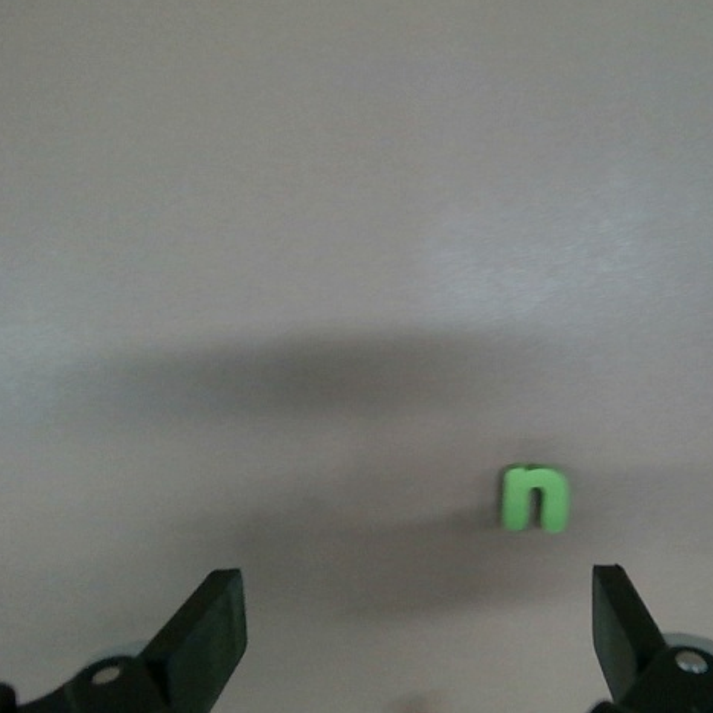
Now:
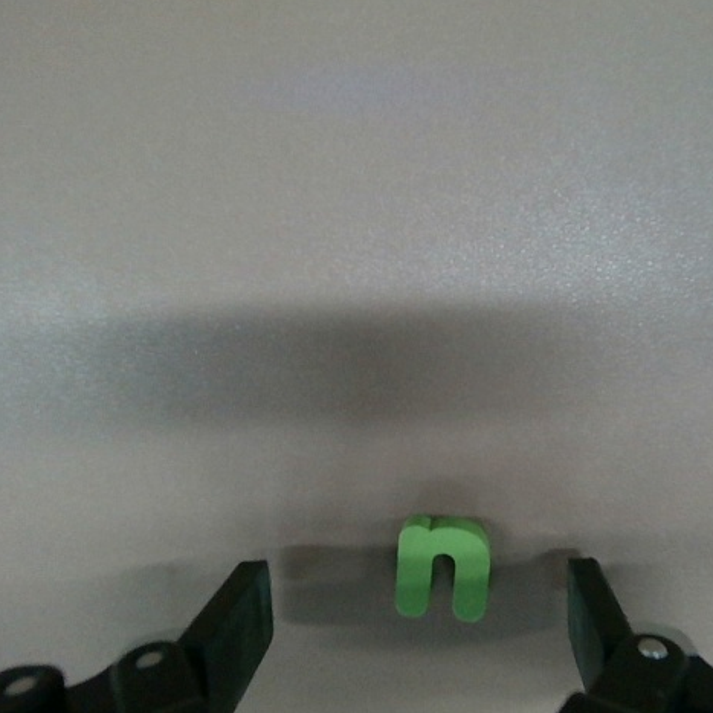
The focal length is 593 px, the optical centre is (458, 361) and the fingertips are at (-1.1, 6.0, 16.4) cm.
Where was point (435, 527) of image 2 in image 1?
[531, 469]
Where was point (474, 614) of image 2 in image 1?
[557, 526]
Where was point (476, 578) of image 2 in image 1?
[559, 503]
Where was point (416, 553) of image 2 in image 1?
[517, 485]
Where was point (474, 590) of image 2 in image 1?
[557, 510]
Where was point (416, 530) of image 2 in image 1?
[517, 471]
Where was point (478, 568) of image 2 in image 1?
[561, 497]
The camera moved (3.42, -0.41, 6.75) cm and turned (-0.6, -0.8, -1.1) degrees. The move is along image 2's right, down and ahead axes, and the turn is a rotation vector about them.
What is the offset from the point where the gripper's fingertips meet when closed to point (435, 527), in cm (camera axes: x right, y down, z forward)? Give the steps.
In image 1: (531, 469)
Lens distortion: small
Corrected for the turn = (531, 469) rotated by (0.6, 0.8, 1.1) degrees = (537, 464)
Shift in x = 537 − 435 = 102 px
Pixels from centre = 537 − 458 = 79 px
Depth = (focal length × move right − pixels from centre × move ahead) ÷ shift = (593 × 3.42 − 79 × 6.75) ÷ 102 = (2028.06 − 533.25) ÷ 102 = 1494.81 ÷ 102 = 14.7 cm
Right of the camera = (x − centre x) × depth ÷ focal length = (435 − 458) × 14.7 ÷ 593 = -0.6 cm
Down from the camera = (y − centre y) × depth ÷ focal length = (527 − 361) × 14.7 ÷ 593 = 4.1 cm
Offset = (right, down, depth) − fingertips = (-0.6, 4.1, 14.7) − (-1.1, 6.0, 16.4) = (0.5, -1.9, -1.7) cm
Would the fingertips close on that exact spot? no
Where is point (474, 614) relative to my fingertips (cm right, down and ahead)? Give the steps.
In image 1: (557, 526)
Lens distortion: small
Corrected for the turn = (557, 526) rotated by (0.6, 0.8, 1.1) degrees = (562, 522)
Shift in y = 522 − 614 = -92 px
Pixels from centre = 522 − 361 = 161 px
Depth = (focal length × move down − pixels from centre × move ahead) ÷ shift = (593 × (-0.41) − 161 × 6.75) ÷ (-92) = (-243.13 − 1086.75) ÷ (-92) = -1329.88 ÷ (-92) = 14.5 cm
Right of the camera = (x − centre x) × depth ÷ focal length = (474 − 458) × 14.5 ÷ 593 = 0.4 cm
Down from the camera = (y − centre y) × depth ÷ focal length = (614 − 361) × 14.5 ÷ 593 = 6.2 cm
Offset = (right, down, depth) − fingertips = (0.4, 6.2, 14.5) − (-1.1, 6.0, 16.4) = (1.5, 0.2, -1.9) cm
Would the fingertips close on that exact spot? yes
